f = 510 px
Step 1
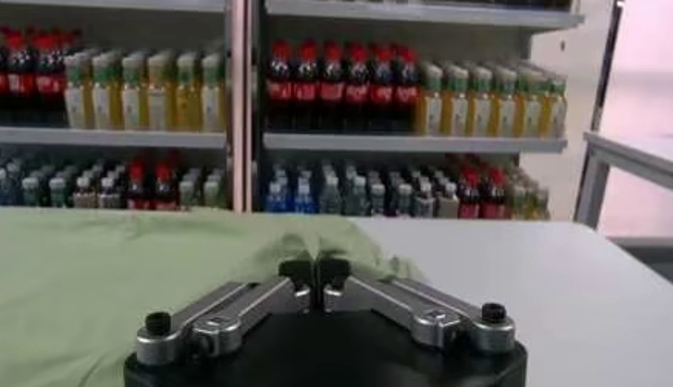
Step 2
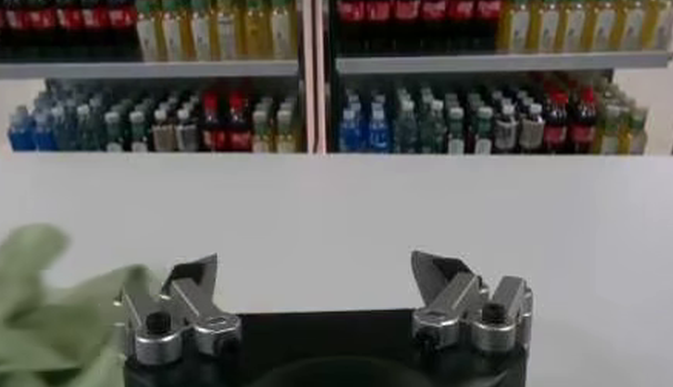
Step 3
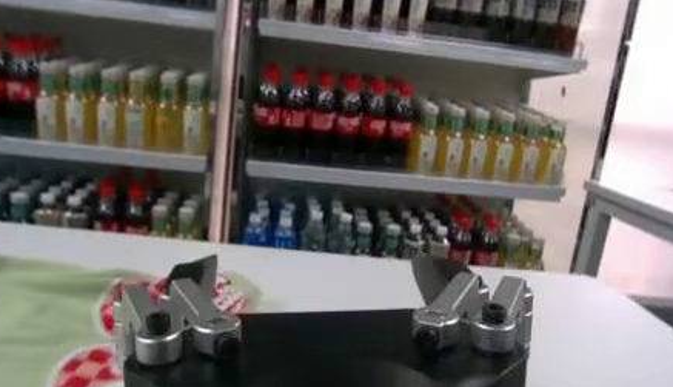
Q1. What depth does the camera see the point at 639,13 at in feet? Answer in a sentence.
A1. The point at 639,13 is at a depth of 6.4 feet.

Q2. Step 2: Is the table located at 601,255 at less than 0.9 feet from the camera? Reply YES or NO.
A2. NO

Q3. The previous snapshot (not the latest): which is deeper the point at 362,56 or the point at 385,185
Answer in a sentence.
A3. Of the point at 362,56 and the point at 385,185, the more distant from the viewpoint is the point at 362,56.

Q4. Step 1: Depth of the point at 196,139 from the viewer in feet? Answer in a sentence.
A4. The point at 196,139 has a depth from the camera of 4.6 feet.

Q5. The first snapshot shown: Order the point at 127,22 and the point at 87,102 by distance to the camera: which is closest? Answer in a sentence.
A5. Of the point at 127,22 and the point at 87,102, nearest the camera position is the point at 87,102.

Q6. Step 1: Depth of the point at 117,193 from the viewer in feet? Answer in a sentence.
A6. The distance between the camera and the point at 117,193 comes out to 4.7 feet.

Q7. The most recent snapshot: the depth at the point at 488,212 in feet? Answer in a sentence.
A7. Seen from the camera, the point at 488,212 lies at a depth of 5.4 feet.

